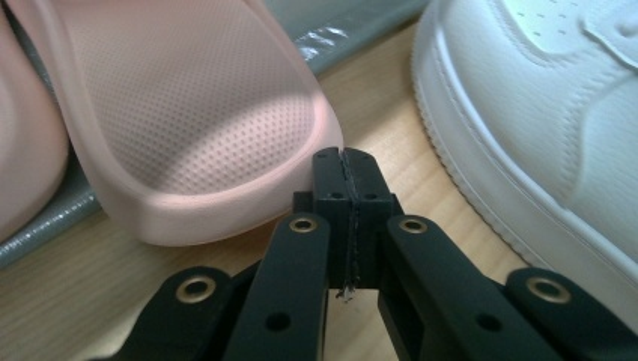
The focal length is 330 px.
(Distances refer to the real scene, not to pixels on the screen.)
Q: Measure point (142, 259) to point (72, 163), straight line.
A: That's roughly 1.8 in.
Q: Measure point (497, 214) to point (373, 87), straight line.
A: That's roughly 3.5 in.
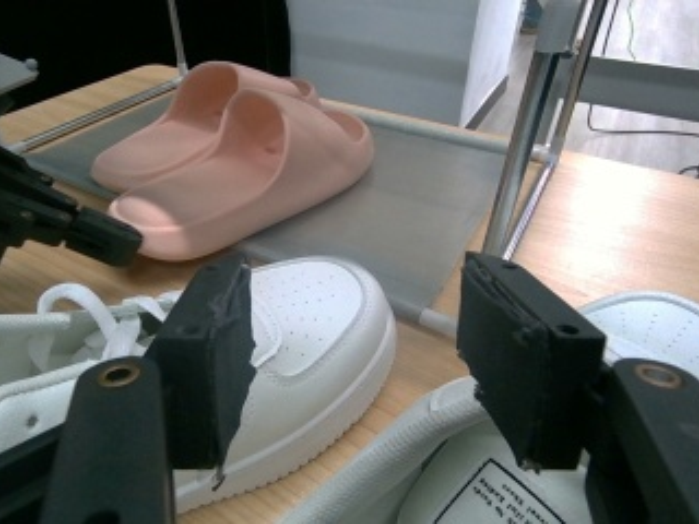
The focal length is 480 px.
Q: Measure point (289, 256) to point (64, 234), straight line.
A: That's roughly 5.7 in.
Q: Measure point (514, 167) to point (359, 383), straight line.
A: That's roughly 4.7 in.
